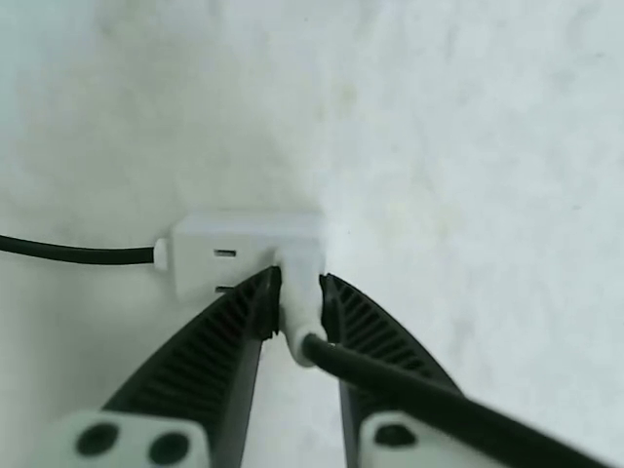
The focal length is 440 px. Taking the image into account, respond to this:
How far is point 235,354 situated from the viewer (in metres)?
0.099

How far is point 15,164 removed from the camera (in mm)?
162

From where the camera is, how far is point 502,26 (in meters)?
0.146

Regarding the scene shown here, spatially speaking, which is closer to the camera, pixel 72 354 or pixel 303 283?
pixel 303 283

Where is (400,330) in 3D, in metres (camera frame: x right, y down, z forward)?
(0.019, 0.024, 0.109)

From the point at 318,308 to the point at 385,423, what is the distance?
0.159 ft

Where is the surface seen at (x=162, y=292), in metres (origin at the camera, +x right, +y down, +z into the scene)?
(-0.060, 0.022, 0.167)

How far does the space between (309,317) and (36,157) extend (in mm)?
121

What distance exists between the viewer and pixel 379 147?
156 mm

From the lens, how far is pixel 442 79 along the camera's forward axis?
0.151 m

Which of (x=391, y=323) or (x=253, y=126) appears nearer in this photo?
(x=391, y=323)

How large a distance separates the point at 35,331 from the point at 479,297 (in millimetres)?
172

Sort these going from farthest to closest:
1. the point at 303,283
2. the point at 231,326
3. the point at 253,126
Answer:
1. the point at 253,126
2. the point at 303,283
3. the point at 231,326

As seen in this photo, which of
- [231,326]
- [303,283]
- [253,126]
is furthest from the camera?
[253,126]

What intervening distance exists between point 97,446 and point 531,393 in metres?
0.157

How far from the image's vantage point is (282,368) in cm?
17.1

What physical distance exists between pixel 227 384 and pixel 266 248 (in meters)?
0.061

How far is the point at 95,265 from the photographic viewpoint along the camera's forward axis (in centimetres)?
16.5

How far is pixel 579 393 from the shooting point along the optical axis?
171 millimetres

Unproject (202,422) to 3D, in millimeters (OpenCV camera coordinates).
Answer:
(-22, 34, 81)

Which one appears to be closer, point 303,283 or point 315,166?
point 303,283

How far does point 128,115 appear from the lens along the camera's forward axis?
156 mm

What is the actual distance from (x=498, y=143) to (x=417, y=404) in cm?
10.7
